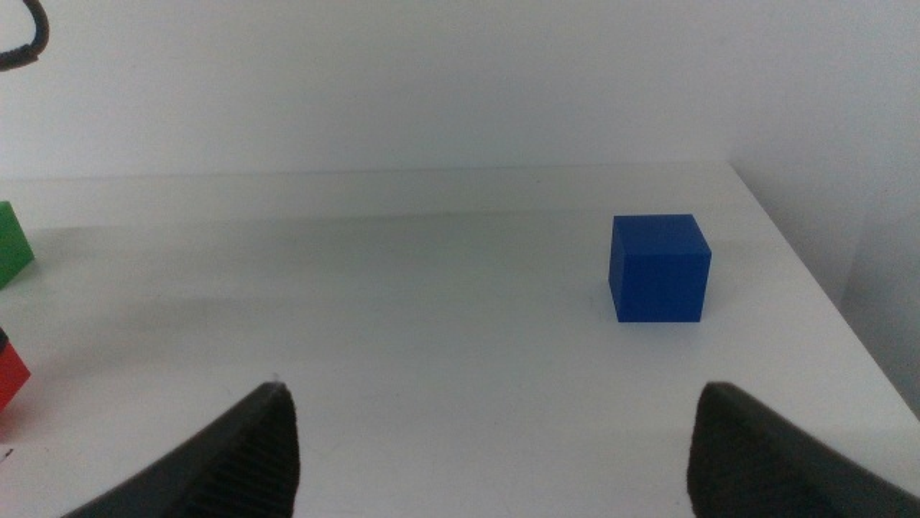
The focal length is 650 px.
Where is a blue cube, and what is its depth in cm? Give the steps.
Position in the image: (660, 269)
Edge pixels: (660, 215), (660, 321)
Apparent size = 321 − 215 = 106 px
Actual size ≈ 7.0 cm
Depth = focal length × actual size ÷ apparent size = 650 × 7.0 ÷ 106 = 42.9 cm
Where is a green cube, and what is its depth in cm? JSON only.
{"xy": [12, 241], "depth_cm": 50.0}
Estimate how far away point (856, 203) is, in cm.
64.0
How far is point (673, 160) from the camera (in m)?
0.631
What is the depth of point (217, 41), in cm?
59.4
